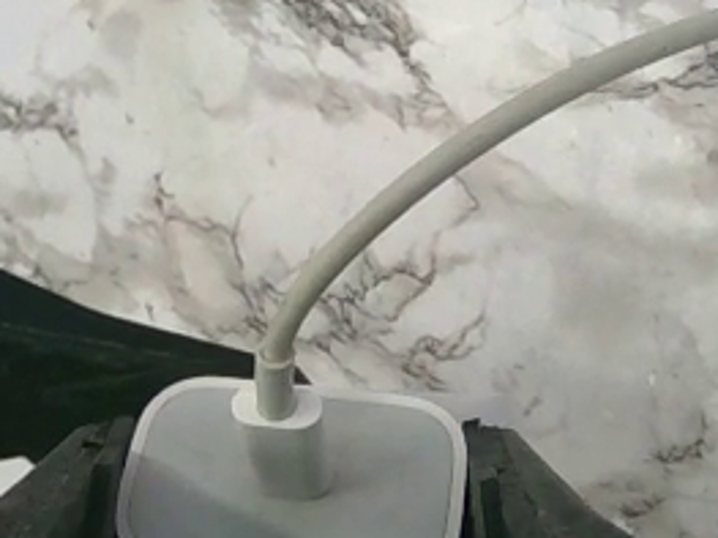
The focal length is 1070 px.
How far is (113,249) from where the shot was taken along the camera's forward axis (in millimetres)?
460

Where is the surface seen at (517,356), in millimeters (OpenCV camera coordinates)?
(48, 27, 328)

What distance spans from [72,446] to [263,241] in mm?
272

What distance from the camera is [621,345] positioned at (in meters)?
0.306

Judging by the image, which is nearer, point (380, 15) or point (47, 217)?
point (380, 15)

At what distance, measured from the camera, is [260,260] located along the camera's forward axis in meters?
0.402

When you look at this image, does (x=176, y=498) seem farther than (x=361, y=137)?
No

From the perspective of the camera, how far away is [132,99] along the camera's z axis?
0.458 metres

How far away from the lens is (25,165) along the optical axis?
508 millimetres

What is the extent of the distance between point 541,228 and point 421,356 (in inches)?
2.35

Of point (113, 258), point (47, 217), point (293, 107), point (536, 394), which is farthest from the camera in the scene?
point (47, 217)

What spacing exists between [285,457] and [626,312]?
201 millimetres

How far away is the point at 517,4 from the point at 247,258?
13.9 centimetres

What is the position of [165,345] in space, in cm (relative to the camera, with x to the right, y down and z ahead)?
(-3.4, 1.3, 18.6)

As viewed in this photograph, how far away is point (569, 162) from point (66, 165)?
10.05 inches

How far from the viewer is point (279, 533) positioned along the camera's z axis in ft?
0.416

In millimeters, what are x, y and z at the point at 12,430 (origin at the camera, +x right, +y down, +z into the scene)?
(-66, 31, 200)

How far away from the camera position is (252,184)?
408 millimetres

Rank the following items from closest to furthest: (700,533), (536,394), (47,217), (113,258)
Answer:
1. (700,533)
2. (536,394)
3. (113,258)
4. (47,217)

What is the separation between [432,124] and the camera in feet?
1.164

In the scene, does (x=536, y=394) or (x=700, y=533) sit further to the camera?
(x=536, y=394)

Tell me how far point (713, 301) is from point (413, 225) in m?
0.105

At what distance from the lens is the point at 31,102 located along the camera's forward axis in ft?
1.665
